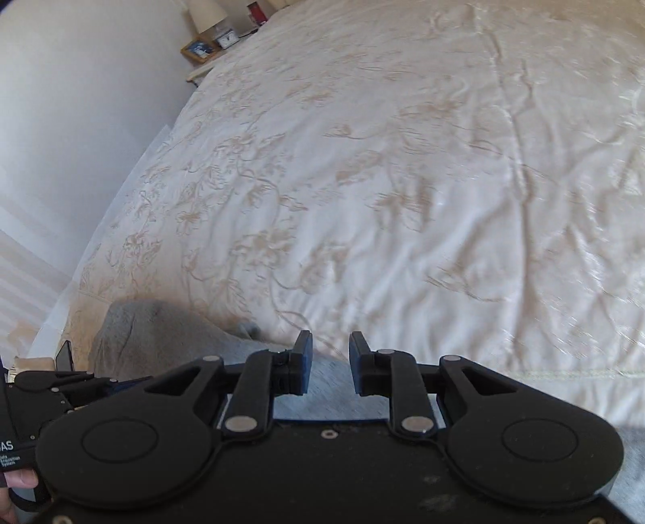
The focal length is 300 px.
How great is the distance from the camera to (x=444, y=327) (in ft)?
0.75

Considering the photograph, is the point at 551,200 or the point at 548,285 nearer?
the point at 548,285

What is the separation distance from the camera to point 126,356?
32.5 centimetres

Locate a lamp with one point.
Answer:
[207, 14]

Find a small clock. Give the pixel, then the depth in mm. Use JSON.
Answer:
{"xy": [227, 38], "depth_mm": 1291}

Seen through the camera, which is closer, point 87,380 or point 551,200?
point 87,380

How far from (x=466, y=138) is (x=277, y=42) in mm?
826

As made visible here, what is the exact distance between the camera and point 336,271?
0.957 feet

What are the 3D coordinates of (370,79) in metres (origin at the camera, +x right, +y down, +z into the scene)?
(0.064, -0.316, 0.436)

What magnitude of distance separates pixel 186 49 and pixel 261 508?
2.06 metres

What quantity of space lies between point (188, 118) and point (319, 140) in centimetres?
55.7

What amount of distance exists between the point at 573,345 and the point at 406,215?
0.20 metres

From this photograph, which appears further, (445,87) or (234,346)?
(445,87)

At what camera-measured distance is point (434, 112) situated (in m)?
0.34

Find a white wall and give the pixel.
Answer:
(81,120)

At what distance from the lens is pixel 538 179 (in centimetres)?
24.7

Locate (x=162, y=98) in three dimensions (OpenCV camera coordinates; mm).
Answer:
(-954, -939, 1298)

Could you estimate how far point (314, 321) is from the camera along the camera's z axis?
0.916 ft

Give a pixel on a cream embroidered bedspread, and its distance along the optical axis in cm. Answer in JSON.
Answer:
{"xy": [403, 161], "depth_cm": 31.8}

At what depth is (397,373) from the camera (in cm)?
8.2

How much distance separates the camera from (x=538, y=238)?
224mm
